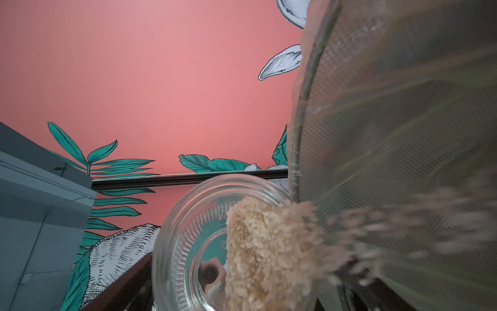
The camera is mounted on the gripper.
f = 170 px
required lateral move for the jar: Left.
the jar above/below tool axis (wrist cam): Down 0.5 cm.
